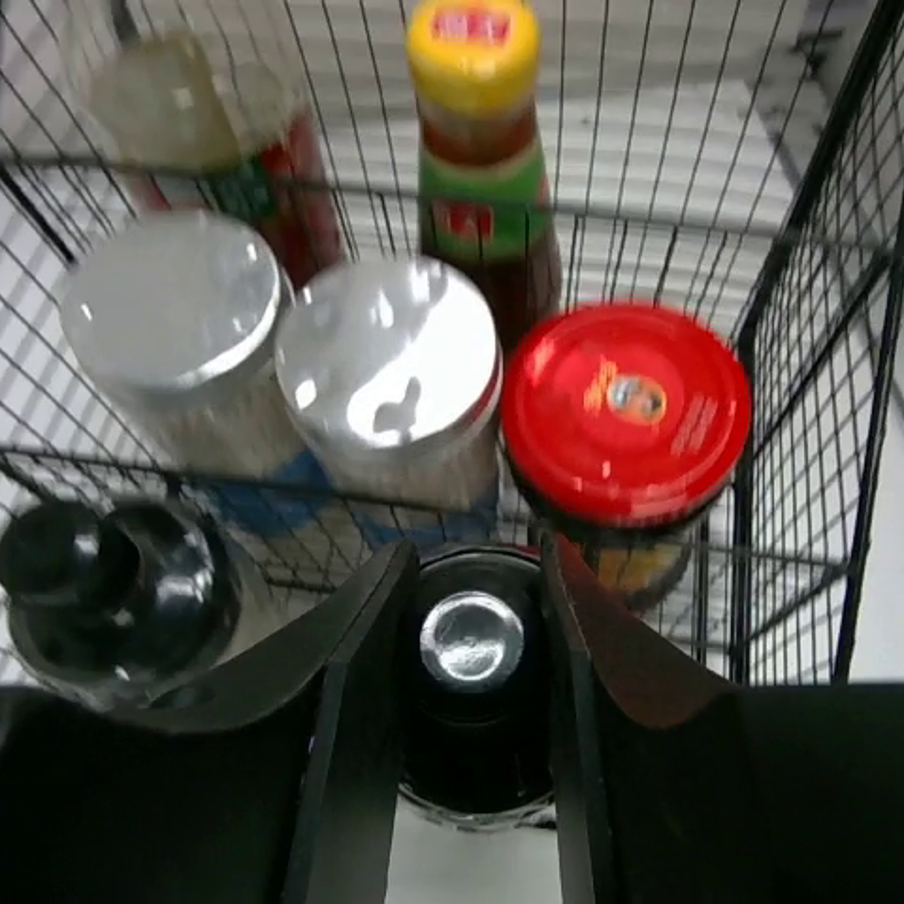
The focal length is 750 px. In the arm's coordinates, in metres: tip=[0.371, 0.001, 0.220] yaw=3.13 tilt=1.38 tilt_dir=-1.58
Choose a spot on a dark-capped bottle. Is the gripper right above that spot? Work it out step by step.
Dark-capped bottle: pixel (471, 648)
Going straight down, the gripper lands at: (480, 553)
Offset right in the picture ≈ 0.000 m
Offset up in the picture ≈ -0.025 m
Picture right, in the arm's axes = (cos(yaw), sin(yaw)) = (cos(3.13), sin(3.13)) = (-1.000, 0.012)
Picture up, in the arm's axes = (-sin(yaw), cos(yaw)) = (-0.012, -1.000)
Move = offset right × picture right + offset up × picture up = 0.000 × (-1.000, 0.012) + (-0.025) × (-0.012, -1.000) = (0.000, 0.025) m
New position = tip + move = (0.371, 0.001) + (0.000, 0.025) = (0.371, 0.026) m
Length of the move = √(0.000² + 0.025²) = 0.025 m
Lined up (within 0.02 m)? 0.025 ≥ 0.02, so no
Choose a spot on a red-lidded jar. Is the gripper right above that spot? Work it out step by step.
Red-lidded jar: pixel (626, 411)
Going straight down, the gripper lands at: (480, 553)
Offset right in the picture ≈ 0.034 m
Offset up in the picture ≈ 0.044 m
Picture right, in the arm's axes = (cos(yaw), sin(yaw)) = (cos(3.13), sin(3.13)) = (-1.000, 0.012)
Picture up, in the arm's axes = (-sin(yaw), cos(yaw)) = (-0.012, -1.000)
Move = offset right × picture right + offset up × picture up = 0.034 × (-1.000, 0.012) + 0.044 × (-0.012, -1.000) = (-0.035, -0.044) m
New position = tip + move = (0.371, 0.001) + (-0.035, -0.044) = (0.336, -0.043) m
Length of the move = √((-0.035)² + (-0.044)²) = 0.056 m
Lined up (within 0.02 m)? 0.056 ≥ 0.02, so no
